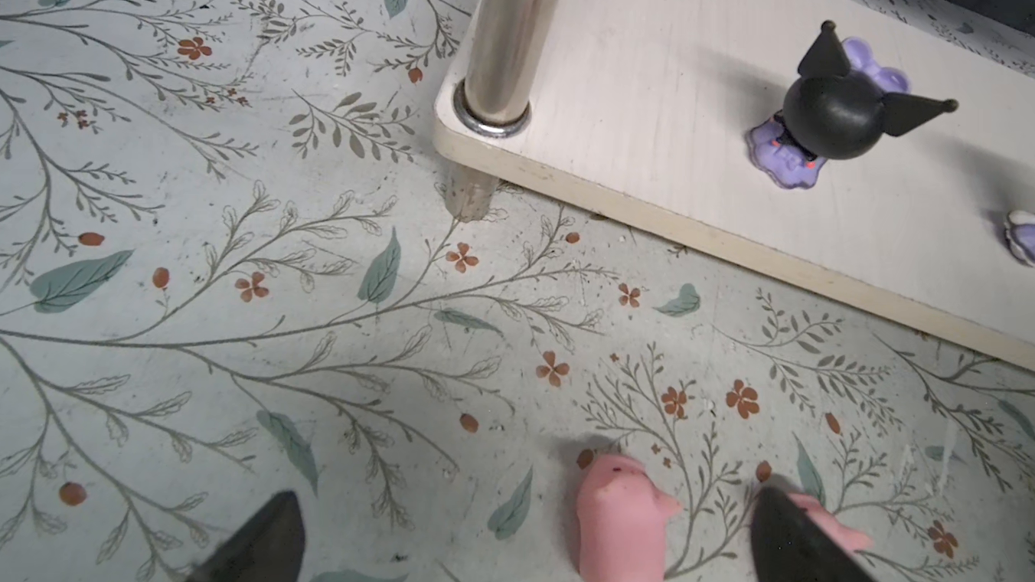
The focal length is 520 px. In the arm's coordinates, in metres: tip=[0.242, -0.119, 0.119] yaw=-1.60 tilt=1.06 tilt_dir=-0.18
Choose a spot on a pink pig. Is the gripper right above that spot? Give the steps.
Pink pig: pixel (625, 510)
Where the gripper would land: (444, 552)
Gap right in the picture: about 0.060 m
Gap up in the picture: about 0.011 m
Picture right, in the arm's axes = (cos(yaw), sin(yaw)) = (cos(-1.60), sin(-1.60)) = (-0.029, -1.000)
Picture up, in the arm's axes = (-sin(yaw), cos(yaw)) = (1.000, -0.029)
Move = gap right * picture right + gap up * picture up = 0.060 * (-0.029, -1.000) + 0.011 * (1.000, -0.029) = (0.009, -0.060) m
New position = tip + move = (0.242, -0.119) + (0.009, -0.060) = (0.251, -0.179) m
Distance to move = sqrt(0.009^2 + (-0.060)^2) = 0.061 m
Lined up (within 0.02 m)? 0.061 >= 0.02, so no
